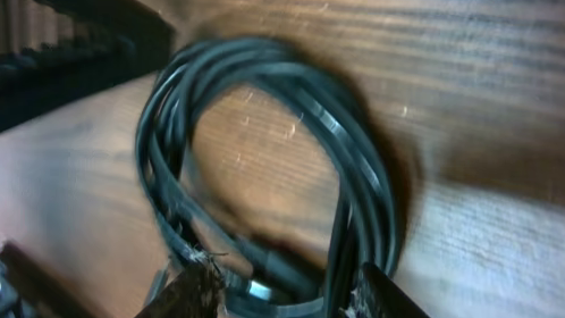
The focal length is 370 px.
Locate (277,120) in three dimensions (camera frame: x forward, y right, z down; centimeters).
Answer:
(13.8, -0.2, -1.4)

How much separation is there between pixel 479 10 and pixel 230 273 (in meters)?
0.139

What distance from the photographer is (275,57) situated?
0.124m

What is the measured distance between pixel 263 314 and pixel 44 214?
27.2 cm

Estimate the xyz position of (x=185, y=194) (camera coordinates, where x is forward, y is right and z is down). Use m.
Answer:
(0.172, -0.044, 0.016)

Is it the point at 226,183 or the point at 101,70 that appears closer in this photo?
the point at 101,70

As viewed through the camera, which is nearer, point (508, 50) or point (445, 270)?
point (508, 50)

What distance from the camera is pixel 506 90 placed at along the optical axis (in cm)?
9.0

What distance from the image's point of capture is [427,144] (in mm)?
108

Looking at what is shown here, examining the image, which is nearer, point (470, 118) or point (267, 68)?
point (470, 118)

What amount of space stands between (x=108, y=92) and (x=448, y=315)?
19.1 centimetres

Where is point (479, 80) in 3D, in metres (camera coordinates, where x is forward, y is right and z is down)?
(0.093, 0.051, -0.021)

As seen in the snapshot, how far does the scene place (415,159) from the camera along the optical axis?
111mm

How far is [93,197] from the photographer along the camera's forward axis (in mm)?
259

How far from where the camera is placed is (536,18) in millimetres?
82

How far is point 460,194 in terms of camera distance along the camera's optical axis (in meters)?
0.107

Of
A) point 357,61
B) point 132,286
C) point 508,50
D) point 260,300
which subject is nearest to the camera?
point 508,50

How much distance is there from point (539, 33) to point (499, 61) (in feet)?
0.033

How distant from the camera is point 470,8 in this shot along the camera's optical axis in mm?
89

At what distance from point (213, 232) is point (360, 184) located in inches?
3.32

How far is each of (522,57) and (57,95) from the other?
0.131m

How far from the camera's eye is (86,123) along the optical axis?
0.227 metres

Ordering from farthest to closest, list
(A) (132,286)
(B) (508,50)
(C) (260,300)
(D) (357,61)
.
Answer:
(A) (132,286) > (C) (260,300) > (D) (357,61) > (B) (508,50)
